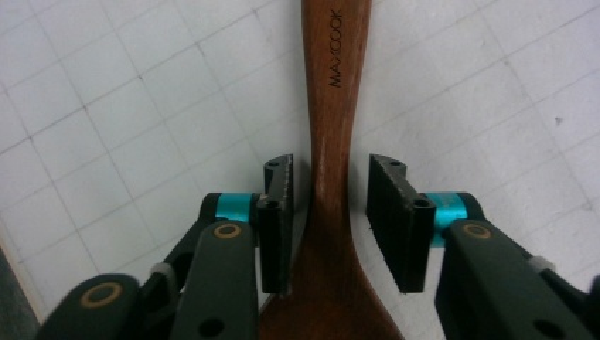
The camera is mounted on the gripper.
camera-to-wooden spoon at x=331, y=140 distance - 8.7 cm
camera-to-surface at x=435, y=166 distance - 10.9 cm
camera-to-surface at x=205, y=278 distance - 5.4 cm
